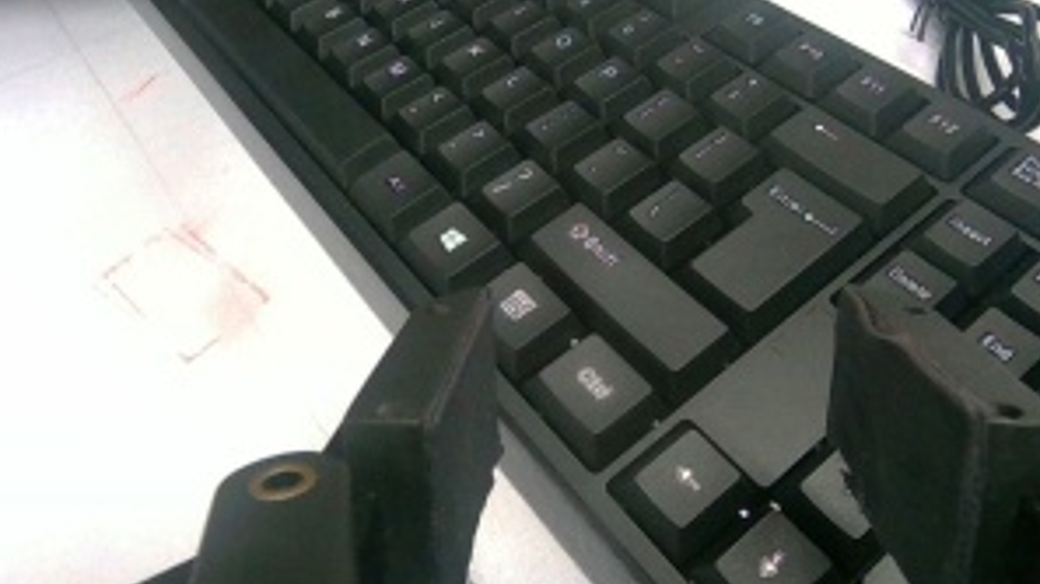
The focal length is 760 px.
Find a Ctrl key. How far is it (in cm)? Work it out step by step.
Position in the image: (590, 396)
Edges: (558, 357), (631, 442)
Size in the image = sqrt((631 - 558)**2 + (442 - 357)**2) = 112 px
Actual size ~ 2.1 cm
Distance = focal length * actual size / size in the image = 760 * 2.1 / 112 = 14.2 cm
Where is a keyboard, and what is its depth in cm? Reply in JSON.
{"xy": [576, 134], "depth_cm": 17.7}
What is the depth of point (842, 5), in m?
0.238
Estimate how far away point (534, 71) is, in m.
0.198
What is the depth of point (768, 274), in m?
0.148
